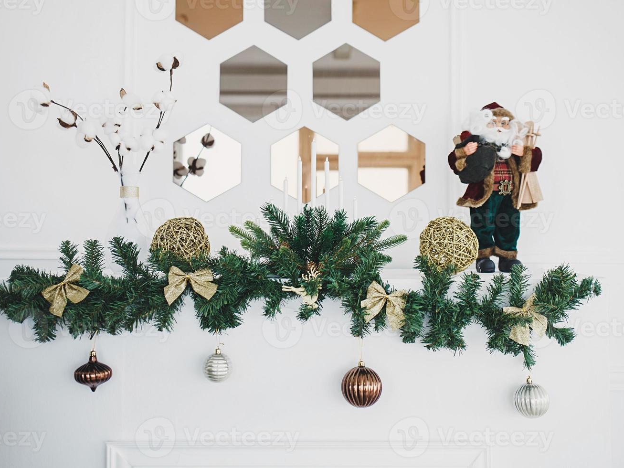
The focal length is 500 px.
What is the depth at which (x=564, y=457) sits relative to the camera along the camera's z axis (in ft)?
3.04

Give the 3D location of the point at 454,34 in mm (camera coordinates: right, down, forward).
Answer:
(410, -575, 1431)

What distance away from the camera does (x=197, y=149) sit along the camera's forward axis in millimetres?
1419

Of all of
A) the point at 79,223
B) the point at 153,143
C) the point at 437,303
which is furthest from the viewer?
the point at 79,223

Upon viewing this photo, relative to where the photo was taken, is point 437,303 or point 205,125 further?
point 205,125

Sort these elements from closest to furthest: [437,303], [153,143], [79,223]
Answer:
[437,303]
[153,143]
[79,223]

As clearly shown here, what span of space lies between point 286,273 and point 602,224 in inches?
40.6

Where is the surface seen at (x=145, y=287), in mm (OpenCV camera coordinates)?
(-297, 96, 891)

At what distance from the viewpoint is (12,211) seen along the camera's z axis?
1.39 meters

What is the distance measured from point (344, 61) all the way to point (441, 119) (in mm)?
325

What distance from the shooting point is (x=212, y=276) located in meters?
0.88

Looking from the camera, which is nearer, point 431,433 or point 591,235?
point 431,433

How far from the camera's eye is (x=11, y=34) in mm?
1416

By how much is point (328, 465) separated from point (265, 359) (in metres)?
0.23

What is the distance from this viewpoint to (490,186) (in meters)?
1.16

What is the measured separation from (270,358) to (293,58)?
2.94ft

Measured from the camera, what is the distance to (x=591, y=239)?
1.41 meters

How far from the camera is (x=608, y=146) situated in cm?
142

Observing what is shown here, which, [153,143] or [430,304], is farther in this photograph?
[153,143]

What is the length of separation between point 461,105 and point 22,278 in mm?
1167

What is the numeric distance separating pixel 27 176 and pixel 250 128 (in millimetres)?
636

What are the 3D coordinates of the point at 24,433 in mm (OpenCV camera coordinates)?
(-531, 367, 921)

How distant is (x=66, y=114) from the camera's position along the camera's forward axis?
1.16 m
